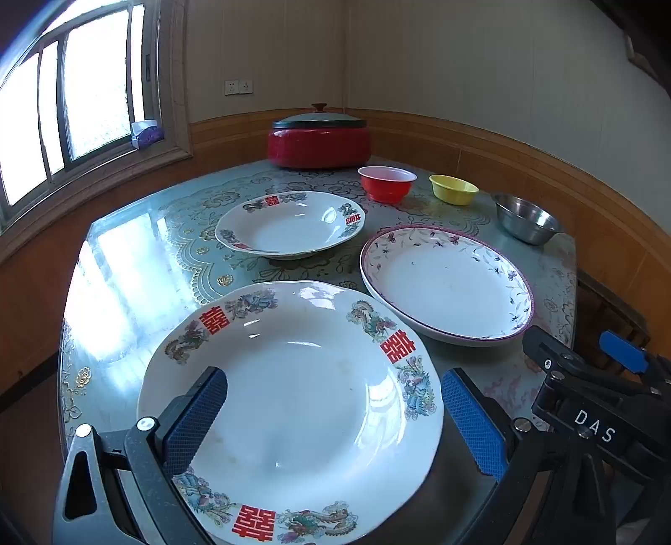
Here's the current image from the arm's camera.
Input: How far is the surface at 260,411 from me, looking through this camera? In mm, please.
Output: The surface at 260,411 appears at a camera distance of 164 millimetres.
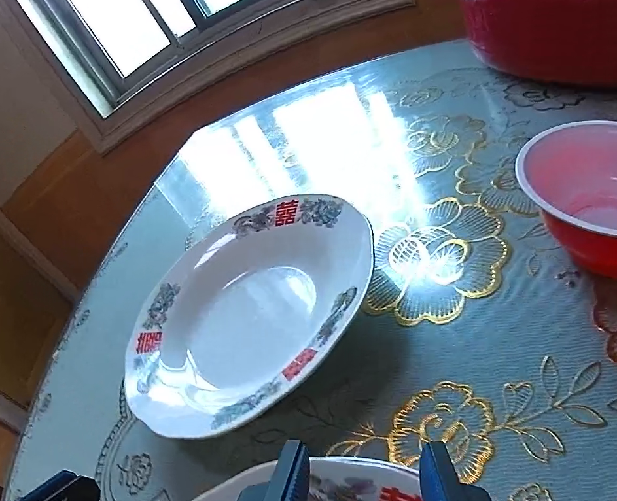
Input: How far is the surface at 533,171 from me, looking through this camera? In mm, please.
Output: The surface at 533,171 appears at a camera distance of 208 millimetres.
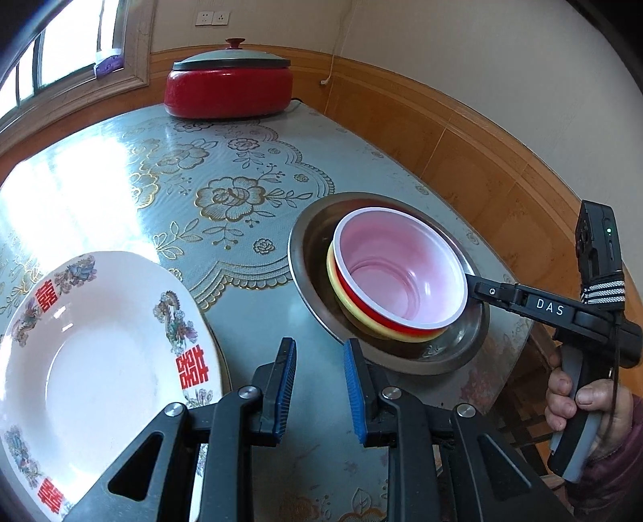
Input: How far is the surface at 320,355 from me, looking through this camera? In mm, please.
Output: The surface at 320,355 appears at a camera distance of 186 millimetres.
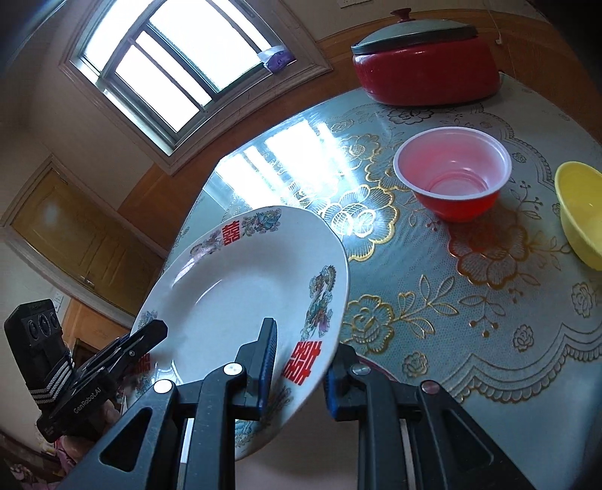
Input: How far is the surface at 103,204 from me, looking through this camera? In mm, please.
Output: The surface at 103,204 appears at a camera distance of 1840 millimetres.
